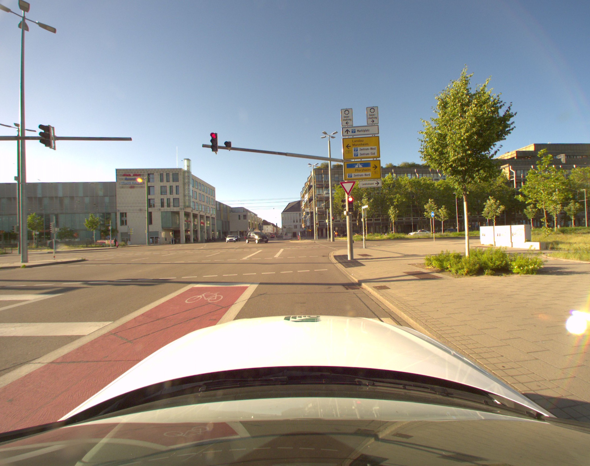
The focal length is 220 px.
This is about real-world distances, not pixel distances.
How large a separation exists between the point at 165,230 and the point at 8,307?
2641 inches

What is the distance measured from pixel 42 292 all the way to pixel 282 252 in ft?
40.1

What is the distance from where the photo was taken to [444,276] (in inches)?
257

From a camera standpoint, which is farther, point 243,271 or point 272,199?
point 272,199

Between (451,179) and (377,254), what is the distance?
6638 millimetres

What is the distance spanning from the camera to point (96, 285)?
6829 millimetres

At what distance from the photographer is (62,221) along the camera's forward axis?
195 feet

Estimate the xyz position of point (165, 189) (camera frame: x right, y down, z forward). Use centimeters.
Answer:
(-3728, -1165, 6141)

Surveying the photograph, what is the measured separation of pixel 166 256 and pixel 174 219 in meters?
54.8

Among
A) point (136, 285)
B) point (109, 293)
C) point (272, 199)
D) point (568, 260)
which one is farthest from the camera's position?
point (272, 199)

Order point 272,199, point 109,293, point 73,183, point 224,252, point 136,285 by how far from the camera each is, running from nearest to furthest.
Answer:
point 109,293
point 136,285
point 224,252
point 272,199
point 73,183

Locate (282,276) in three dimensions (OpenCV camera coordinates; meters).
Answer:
(-0.59, 1.53, 7.69)

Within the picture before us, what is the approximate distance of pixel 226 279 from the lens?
292 inches

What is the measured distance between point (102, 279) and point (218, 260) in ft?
17.9

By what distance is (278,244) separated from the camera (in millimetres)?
26857

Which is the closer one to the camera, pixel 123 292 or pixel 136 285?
pixel 123 292

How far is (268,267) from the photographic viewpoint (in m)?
9.75

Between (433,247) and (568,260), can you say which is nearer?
(568,260)

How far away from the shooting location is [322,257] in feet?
43.3

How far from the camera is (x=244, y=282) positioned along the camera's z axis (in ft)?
22.5

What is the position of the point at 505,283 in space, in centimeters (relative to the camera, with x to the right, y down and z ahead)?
(494, 123, 528)

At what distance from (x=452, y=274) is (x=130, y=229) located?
70.8 metres

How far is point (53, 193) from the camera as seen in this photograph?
195 feet
